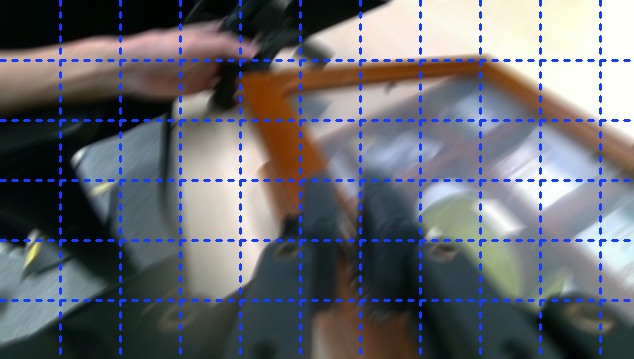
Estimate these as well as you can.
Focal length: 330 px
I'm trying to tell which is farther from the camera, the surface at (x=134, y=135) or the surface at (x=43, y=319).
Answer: the surface at (x=134, y=135)
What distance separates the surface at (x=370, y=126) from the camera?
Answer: ~21.7 centimeters
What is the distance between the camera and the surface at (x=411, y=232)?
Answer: ~7.7 centimeters
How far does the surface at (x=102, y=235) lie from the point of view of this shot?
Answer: ~41.8 centimeters
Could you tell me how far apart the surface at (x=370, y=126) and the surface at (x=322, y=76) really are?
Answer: ~5.8 centimeters
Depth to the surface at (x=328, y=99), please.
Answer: ~23.0 centimeters
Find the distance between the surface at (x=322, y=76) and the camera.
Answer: ~24.2 centimeters
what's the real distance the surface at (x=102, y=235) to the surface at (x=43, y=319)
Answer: ~98.2 centimeters
